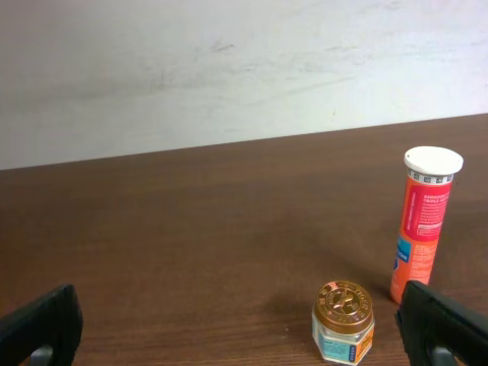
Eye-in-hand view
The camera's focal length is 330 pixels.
Relative to the jaws and in their own frame, the small gold-lidded jar is 6.7 cm to the right, 10.2 cm down and 9.0 cm forward.
The forward distance from the fingertips along the approach axis to the white cap is 13.3 cm.
With respect to the fingers, the white cap is located on the right.
